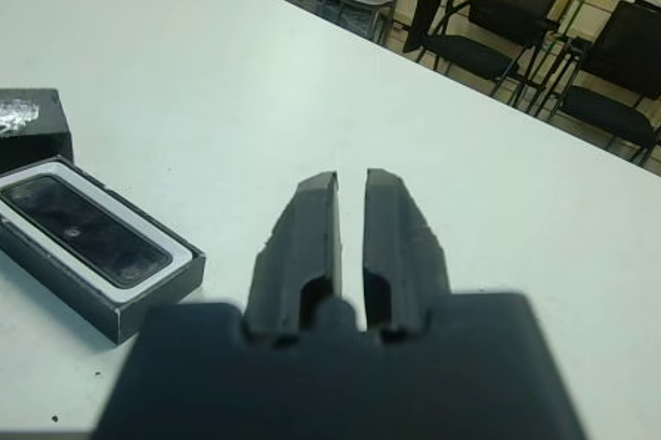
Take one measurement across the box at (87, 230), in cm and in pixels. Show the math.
Real size ≈ 5.1 cm
Edges: (44, 284), (117, 195)
Apparent size = √((117 - 44)² + (284 - 195)²) = 115 px
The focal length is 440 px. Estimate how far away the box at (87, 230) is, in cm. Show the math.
Distance from the camera = focal length · real size / apparent size = 440 · 5.1 / 115 = 19.5 cm
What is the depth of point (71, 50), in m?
0.382
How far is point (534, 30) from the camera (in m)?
2.460
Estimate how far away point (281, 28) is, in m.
0.603
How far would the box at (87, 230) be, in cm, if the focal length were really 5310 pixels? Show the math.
Distance from the camera = focal length · real size / apparent size = 5310 · 5.1 / 115 = 235.5 cm
